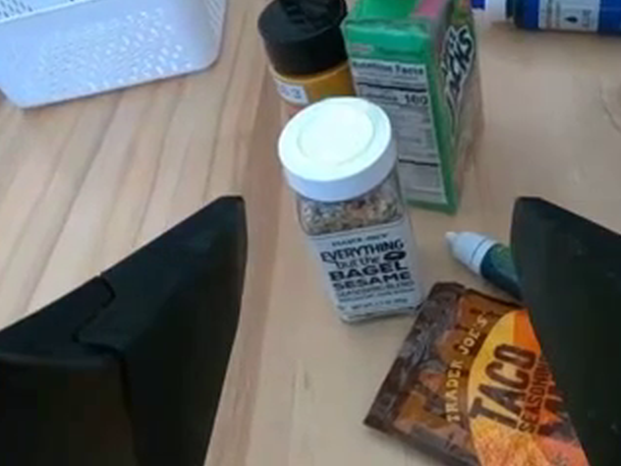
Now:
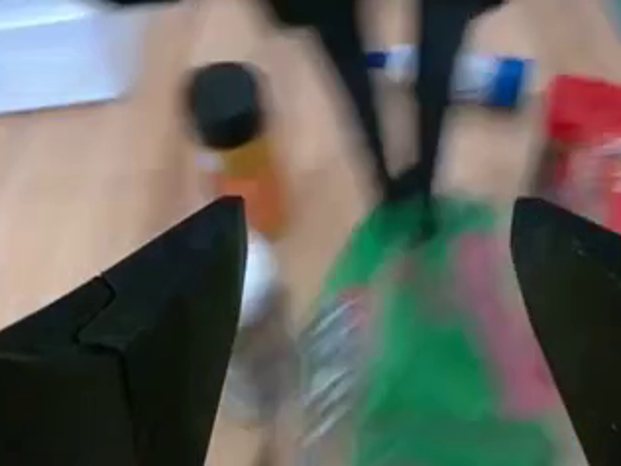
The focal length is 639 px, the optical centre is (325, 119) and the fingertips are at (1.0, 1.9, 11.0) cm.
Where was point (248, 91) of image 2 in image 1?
[326, 13]
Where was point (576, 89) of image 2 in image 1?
out of view
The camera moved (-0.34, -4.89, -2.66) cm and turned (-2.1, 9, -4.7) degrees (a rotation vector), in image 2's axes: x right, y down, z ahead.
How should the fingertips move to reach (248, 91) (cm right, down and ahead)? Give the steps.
Same point in image 1: (326, 13)
Lens distortion: small
Without the rotation = (326, 13) rotated by (2.1, -9, 4.7) degrees = (234, -16)
Shift in y = -16 - 91 = -107 px
Pixels from centre = -16 - 119 = -135 px
Depth = (focal length · move down - pixels from centre · move ahead) / shift = (639 · (-4.89) - (-135) · (-2.66)) / (-107) = (-3124.71 - 359.1) / (-107) = -3483.81 / (-107) = 32.6 cm
Right of the camera = (x - centre x) · depth / focal length = (248 - 325) · 32.6 / 639 = -3.9 cm
Down from the camera = (y - centre y) · depth / focal length = (91 - 119) · 32.6 / 639 = -1.4 cm
From the fingertips = (right, down, depth) - fingertips = (-3.9, -1.4, 32.6) - (1.0, 1.9, 11.0) = (-4.9, -3.3, 21.6) cm
Between the fingers? no
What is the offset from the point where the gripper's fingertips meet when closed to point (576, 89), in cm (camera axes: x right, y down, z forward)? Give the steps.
Same point in image 1: out of view, so can't triangulate
Depth by eye ≈ 34.4 cm
Right of the camera = (x - centre x) · depth / focal length = (576 - 325) · 34.4 / 639 = 13.5 cm
Down from the camera = (y - centre y) · depth / focal length = (89 - 119) · 34.4 / 639 = -1.6 cm
From the fingertips = (right, down, depth) - fingertips = (13.5, -1.6, 34.4) - (1.0, 1.9, 11.0) = (12.5, -3.5, 23.4) cm
Between the fingers? no
